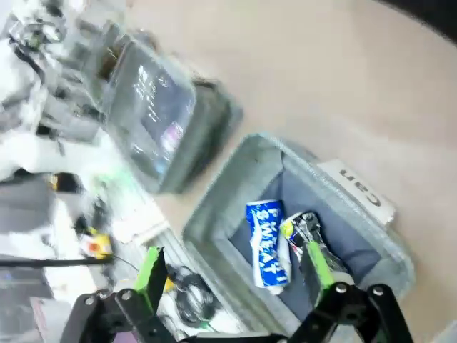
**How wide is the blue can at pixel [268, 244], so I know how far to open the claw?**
~0.048 metres

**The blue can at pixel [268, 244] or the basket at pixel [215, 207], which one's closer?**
the blue can

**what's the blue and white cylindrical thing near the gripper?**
It looks like a drink can.

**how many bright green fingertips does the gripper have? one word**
Two

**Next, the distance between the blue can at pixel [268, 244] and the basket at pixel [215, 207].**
~0.112 metres

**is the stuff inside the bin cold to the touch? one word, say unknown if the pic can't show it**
Unknown

